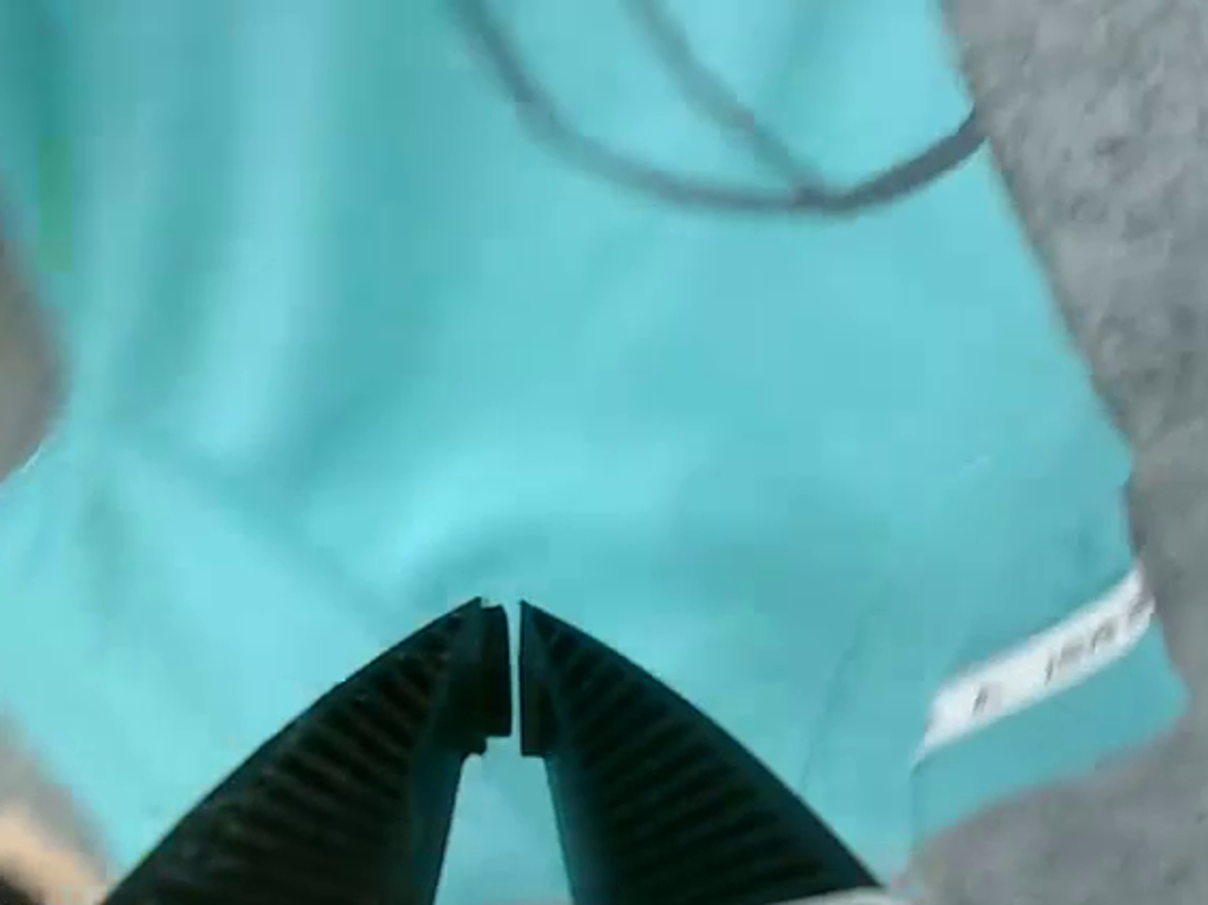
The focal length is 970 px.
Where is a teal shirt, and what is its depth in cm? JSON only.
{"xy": [542, 320], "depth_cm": 16.4}
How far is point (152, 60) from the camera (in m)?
0.15
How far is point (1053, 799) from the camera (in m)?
0.21
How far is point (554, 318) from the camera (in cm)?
16.3
